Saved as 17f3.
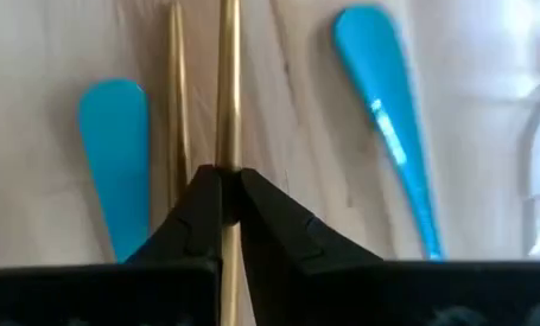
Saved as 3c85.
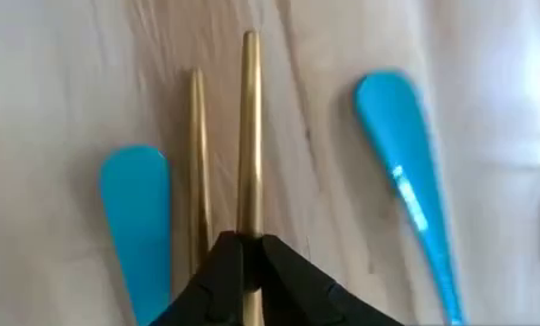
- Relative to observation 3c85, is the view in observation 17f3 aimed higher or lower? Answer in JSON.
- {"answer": "lower"}
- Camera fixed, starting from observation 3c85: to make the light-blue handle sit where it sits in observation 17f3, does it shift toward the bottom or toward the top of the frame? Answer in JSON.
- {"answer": "toward the top"}
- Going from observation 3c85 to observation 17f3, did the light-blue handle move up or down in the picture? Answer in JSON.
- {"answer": "up"}
